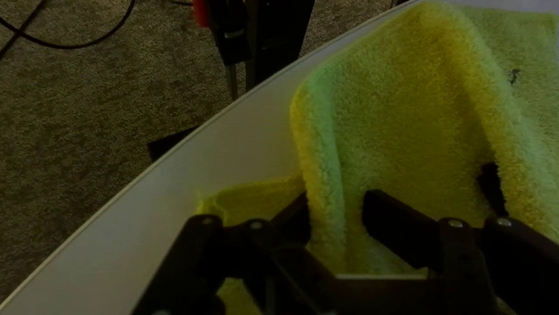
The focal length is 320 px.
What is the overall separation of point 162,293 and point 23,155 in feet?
3.365

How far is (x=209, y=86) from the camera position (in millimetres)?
936

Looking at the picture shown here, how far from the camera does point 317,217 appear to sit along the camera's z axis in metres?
0.140

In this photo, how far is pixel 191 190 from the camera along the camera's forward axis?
162mm

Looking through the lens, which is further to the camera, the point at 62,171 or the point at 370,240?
the point at 62,171

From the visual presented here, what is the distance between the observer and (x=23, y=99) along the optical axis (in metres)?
0.892

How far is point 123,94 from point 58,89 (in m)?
0.178

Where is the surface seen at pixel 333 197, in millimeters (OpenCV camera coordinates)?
(23, 17, 141)

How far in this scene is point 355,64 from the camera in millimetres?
162

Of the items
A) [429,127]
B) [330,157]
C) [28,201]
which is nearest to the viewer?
[330,157]

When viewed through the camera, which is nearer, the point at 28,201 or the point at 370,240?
the point at 370,240

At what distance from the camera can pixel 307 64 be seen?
0.173m

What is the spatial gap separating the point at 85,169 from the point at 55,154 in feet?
0.296

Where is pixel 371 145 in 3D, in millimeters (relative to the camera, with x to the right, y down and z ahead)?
(47, -7, 164)

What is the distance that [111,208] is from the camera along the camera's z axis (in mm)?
157

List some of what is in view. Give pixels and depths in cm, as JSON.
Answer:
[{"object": "marker", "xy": [491, 186], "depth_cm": 16.0}]

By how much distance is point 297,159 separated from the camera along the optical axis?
0.169m

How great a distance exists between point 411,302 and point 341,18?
103.8 centimetres
